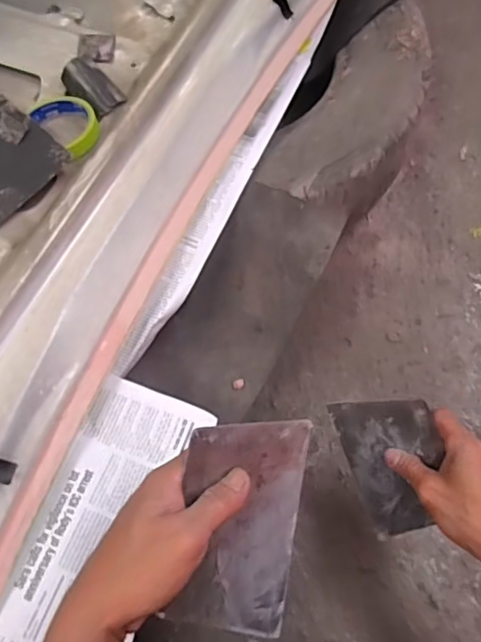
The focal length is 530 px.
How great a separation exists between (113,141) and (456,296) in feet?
1.685

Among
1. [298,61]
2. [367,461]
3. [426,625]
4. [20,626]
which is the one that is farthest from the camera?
[298,61]

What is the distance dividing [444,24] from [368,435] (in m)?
0.869

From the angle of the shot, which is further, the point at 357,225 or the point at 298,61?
the point at 357,225

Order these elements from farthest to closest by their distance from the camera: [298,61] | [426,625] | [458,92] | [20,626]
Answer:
1. [458,92]
2. [298,61]
3. [426,625]
4. [20,626]

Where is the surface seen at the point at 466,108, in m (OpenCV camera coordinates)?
(0.387, -0.363, 0.885)

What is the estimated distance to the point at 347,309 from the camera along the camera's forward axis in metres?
0.743

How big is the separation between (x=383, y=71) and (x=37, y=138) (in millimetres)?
448

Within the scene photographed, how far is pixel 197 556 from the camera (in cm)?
31.9

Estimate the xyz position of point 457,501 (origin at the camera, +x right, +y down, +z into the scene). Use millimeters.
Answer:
(179, 148, 443)

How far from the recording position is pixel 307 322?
28.58 inches

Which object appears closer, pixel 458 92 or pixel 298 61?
pixel 298 61

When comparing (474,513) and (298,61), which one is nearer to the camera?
(474,513)

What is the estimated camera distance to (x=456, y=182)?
2.709ft

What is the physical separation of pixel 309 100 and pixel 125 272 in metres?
0.384

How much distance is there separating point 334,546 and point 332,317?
287mm

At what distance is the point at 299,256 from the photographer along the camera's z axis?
594 mm

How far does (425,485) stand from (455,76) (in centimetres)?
78.1

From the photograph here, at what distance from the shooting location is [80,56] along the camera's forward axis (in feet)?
2.019

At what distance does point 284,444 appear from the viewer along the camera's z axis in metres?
0.386

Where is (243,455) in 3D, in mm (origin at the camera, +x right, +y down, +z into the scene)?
(2, 92, 370)

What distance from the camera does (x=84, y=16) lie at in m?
0.688

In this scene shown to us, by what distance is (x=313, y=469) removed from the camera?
65.3 centimetres
